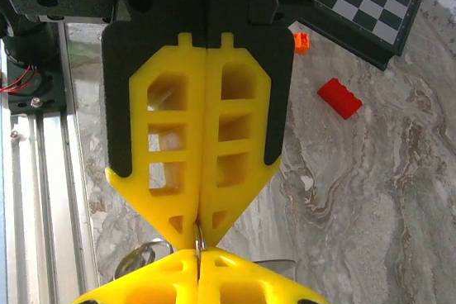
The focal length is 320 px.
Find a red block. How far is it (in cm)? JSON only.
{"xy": [334, 92], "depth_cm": 50.3}
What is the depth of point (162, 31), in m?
0.079
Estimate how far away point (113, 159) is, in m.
0.082
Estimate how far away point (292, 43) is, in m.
0.088
